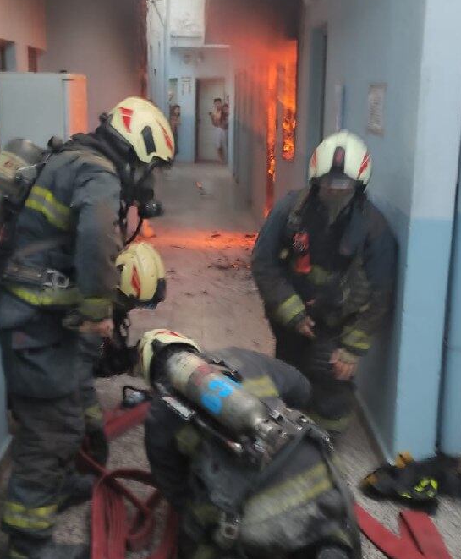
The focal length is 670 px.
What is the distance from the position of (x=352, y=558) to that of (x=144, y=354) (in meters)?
1.08

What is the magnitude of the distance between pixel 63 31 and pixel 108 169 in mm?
5489

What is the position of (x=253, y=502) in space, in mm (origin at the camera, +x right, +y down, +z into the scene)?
(77, 797, 2467)

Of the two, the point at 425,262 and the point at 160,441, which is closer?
the point at 160,441

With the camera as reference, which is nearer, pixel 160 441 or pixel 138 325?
pixel 160 441

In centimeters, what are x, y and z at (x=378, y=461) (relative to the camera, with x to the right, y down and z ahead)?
(79, 98, 376)

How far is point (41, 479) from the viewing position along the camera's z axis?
279cm

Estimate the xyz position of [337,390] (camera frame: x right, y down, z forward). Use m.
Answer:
(0.59, 0.61, 3.83)

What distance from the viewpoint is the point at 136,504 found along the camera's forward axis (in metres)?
3.02

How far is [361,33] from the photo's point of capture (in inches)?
171

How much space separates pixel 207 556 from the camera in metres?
2.55

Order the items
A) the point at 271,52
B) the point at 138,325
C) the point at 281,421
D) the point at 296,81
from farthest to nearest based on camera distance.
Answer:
the point at 271,52
the point at 296,81
the point at 138,325
the point at 281,421

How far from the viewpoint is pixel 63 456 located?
2.88 m

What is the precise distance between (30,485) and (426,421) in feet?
6.55

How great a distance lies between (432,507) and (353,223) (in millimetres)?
1403

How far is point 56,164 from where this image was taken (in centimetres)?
276

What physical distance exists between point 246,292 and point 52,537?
4.29m

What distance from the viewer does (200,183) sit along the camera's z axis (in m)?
16.2

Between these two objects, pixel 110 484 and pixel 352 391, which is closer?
pixel 110 484

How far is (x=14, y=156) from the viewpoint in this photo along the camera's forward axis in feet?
9.42

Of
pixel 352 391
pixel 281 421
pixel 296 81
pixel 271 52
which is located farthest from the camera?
pixel 271 52

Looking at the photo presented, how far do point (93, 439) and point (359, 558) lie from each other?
5.21ft

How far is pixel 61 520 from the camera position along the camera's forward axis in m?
3.12
